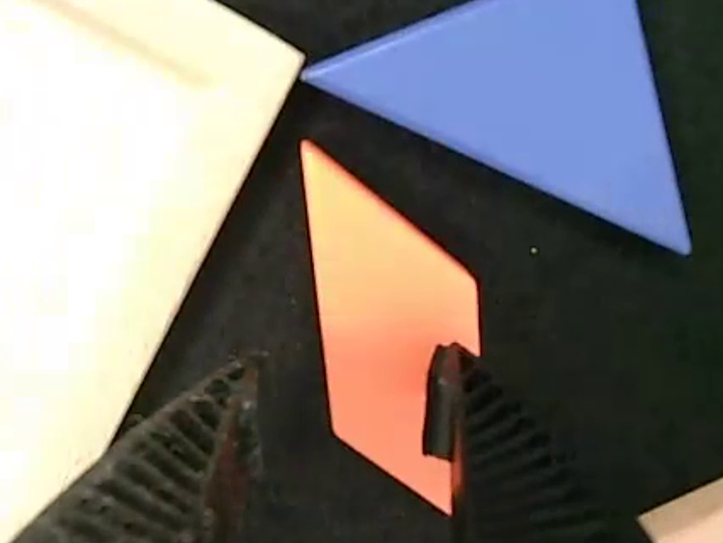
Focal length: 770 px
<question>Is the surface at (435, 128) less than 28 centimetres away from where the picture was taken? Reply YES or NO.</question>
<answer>YES.</answer>
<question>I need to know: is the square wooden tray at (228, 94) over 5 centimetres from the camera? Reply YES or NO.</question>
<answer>YES.</answer>
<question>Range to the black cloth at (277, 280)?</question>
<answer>13.1 centimetres.</answer>
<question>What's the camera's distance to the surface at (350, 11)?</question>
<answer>11.8 centimetres.</answer>
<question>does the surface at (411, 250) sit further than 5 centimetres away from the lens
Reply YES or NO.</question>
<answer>YES.</answer>
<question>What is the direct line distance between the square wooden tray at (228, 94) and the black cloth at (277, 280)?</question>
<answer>3.3 centimetres.</answer>
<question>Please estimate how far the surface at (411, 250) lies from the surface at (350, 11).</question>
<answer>3.8 centimetres.</answer>
